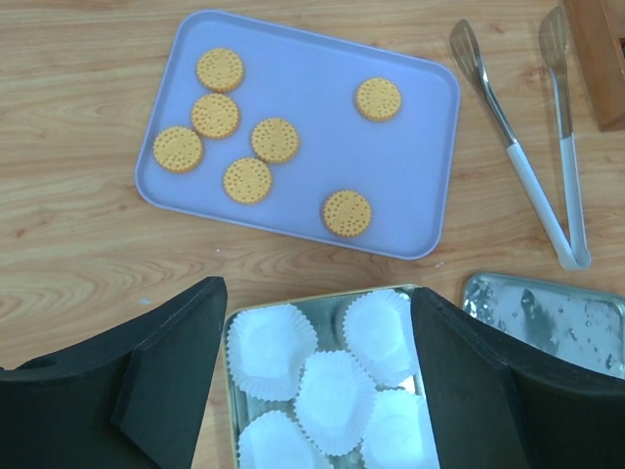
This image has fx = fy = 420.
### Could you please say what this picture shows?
It shows a robot gripper's view of a wooden surface with biscuits on a tray, tongs, and a container of white paper cups.

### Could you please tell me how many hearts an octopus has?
An octopus has three hearts.

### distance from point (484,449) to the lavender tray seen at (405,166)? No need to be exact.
Close to 38 cm.

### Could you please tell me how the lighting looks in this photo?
Bright and fairly even.

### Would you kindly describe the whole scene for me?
A lavender tray holding several round biscuits rests on a wooden surface, with a pair of metal tongs with pale handles to its right. Below it is a metal container with white fluted paper cups, and another metal tray is partly visible beside it. Two dark gripper fingers reach in from the bottom of the view.

